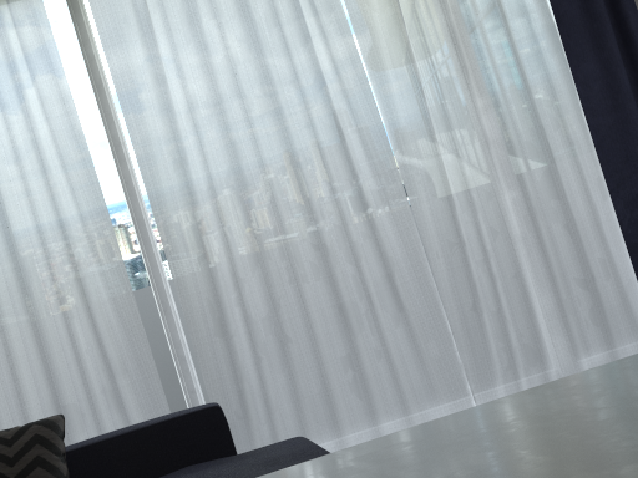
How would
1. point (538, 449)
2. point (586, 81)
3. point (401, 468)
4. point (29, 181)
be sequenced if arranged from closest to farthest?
point (538, 449), point (401, 468), point (29, 181), point (586, 81)

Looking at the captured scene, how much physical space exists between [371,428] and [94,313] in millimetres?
1309

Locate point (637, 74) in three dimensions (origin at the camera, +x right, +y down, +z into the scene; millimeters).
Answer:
(1463, -765, 5234)

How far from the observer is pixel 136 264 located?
4.91 meters

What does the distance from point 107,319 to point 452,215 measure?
5.24 feet

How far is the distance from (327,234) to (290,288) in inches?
11.5

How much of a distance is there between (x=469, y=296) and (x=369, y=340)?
0.48 m

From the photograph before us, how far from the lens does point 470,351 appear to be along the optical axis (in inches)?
197

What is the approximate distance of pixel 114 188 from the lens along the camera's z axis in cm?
492

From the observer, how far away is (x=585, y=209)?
16.9ft

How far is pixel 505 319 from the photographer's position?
16.4 feet

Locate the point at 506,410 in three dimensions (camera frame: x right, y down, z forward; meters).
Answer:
(0.11, 0.10, 0.65)

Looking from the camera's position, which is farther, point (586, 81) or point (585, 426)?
point (586, 81)

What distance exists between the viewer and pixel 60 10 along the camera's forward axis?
494cm

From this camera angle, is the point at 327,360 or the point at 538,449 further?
the point at 327,360

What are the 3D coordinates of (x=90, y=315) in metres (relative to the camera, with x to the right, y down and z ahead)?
(-0.99, 0.33, 4.71)

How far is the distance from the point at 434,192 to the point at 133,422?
66.2 inches

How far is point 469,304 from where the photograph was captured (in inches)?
196

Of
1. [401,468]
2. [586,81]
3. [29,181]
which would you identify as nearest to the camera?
[401,468]

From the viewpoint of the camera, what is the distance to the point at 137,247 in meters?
4.92

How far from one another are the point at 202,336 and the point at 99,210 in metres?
0.72

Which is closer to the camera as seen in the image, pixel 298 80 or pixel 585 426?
pixel 585 426

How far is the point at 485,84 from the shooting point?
5099mm
